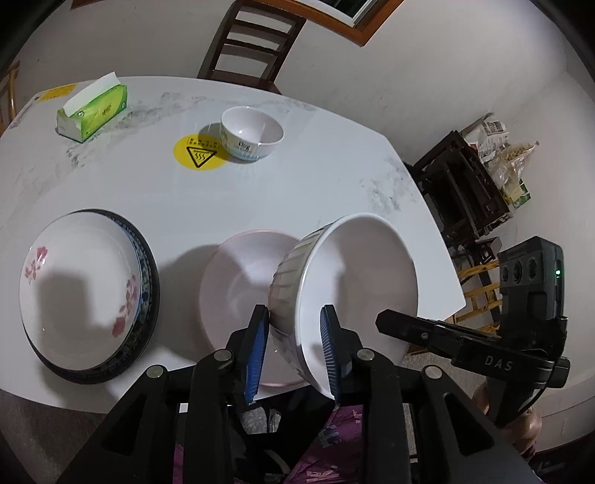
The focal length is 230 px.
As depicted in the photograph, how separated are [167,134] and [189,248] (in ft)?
0.766

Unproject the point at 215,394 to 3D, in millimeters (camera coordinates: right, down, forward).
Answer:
(-24, 42, 56)

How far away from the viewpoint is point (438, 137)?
165.9 cm

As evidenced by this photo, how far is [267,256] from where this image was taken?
10.35 inches

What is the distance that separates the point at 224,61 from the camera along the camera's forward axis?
76.8 centimetres

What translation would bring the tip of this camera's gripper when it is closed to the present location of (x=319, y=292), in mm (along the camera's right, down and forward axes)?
(17, -6, 38)

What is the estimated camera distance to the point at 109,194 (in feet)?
0.775

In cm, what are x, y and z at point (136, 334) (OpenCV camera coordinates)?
(-15.5, 7.9, 17.2)

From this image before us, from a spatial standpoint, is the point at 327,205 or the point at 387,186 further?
the point at 387,186

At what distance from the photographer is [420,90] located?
114.9 cm

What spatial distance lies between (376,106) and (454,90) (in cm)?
75.6

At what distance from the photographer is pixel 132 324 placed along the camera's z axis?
171 mm

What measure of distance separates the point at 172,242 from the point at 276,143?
0.220 metres

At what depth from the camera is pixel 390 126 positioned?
147.5 centimetres

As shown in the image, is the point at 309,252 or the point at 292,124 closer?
the point at 309,252

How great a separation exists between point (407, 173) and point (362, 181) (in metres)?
0.331

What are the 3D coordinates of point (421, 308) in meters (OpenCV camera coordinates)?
(0.266, 0.118, 0.427)

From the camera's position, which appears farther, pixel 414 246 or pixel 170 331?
pixel 414 246

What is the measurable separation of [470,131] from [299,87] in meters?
1.676

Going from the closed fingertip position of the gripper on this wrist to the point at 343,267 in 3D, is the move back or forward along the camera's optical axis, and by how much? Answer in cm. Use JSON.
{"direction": "forward", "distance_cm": 4.3}

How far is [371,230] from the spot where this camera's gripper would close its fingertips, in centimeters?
7.5

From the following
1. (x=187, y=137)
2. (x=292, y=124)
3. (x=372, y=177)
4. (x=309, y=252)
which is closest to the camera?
(x=309, y=252)

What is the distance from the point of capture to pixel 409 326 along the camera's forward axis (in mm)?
140

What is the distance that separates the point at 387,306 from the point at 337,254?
0.190ft

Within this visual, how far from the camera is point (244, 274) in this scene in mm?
261

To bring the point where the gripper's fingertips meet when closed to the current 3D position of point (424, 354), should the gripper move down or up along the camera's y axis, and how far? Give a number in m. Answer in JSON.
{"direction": "down", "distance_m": 0.614}

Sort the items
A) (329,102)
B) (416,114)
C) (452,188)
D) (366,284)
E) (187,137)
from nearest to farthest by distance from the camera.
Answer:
(366,284) < (187,137) < (329,102) < (416,114) < (452,188)
